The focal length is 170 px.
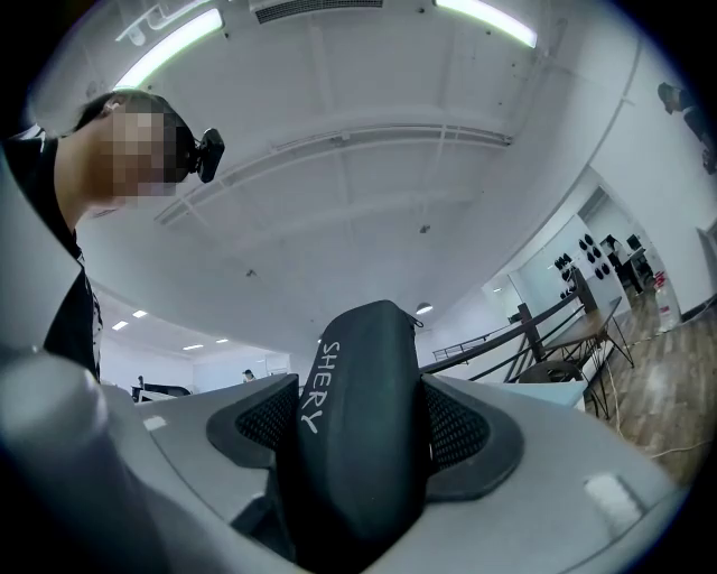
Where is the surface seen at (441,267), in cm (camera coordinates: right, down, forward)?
(285.7, -81.0, 530.2)

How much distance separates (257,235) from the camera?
280.5 cm

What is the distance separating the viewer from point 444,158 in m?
2.277

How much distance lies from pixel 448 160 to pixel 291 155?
2555mm

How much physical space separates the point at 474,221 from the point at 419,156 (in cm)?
218.5

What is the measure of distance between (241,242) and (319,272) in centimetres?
202.3

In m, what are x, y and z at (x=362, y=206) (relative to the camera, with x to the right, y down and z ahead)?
(0.109, -1.544, 2.906)

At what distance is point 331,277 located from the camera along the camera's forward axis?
4.659 meters

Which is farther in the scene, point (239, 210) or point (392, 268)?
point (392, 268)

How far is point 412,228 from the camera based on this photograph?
3.676 meters

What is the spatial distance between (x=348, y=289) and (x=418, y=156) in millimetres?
4084

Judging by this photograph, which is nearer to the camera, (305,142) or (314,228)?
(305,142)

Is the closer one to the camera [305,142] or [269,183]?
[305,142]

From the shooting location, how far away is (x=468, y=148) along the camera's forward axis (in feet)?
6.864

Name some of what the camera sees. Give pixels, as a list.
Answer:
- black case [356,359]

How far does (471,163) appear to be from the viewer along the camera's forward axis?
2.351 meters

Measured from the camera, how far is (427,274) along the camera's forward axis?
574.6 centimetres

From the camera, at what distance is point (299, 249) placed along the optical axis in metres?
3.463
